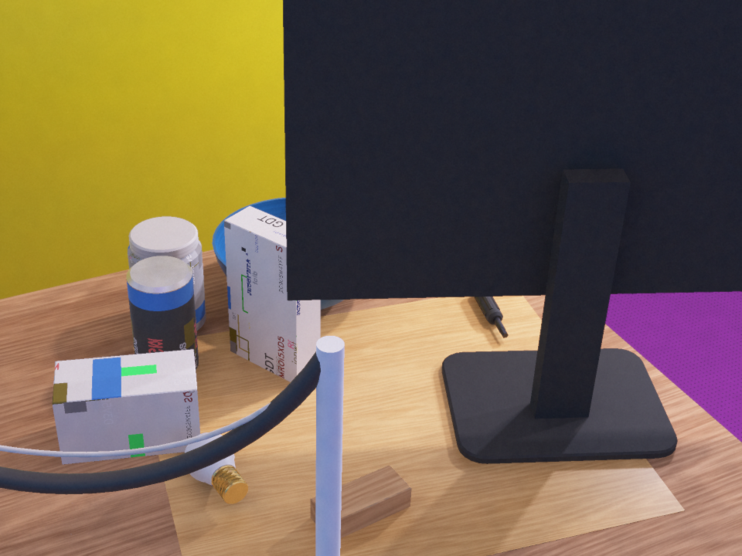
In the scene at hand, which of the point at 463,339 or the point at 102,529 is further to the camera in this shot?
the point at 463,339

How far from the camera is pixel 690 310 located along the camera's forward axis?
9.603 feet

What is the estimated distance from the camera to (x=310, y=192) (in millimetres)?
994

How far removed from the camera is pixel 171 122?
1.541 meters

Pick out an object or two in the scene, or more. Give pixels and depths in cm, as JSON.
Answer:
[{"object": "can", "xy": [162, 306], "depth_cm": 111.4}, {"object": "box", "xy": [125, 403], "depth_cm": 104.0}]

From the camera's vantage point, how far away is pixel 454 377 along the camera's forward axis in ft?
3.871

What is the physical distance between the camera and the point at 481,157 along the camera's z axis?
3.243 ft

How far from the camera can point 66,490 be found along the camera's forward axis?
696 mm

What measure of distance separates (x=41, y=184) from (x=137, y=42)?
0.231 m

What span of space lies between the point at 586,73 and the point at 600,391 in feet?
1.206

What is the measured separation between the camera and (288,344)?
1.153 metres

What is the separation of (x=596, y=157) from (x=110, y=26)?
720mm

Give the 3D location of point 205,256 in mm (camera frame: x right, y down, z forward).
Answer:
(-204, -26, 1381)

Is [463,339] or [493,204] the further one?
[463,339]

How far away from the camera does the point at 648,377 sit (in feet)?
3.903

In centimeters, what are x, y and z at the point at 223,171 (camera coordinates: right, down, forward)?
(-21.3, -15.5, 161.9)

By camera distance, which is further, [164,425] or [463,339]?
[463,339]

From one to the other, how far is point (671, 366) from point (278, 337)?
69.99 inches
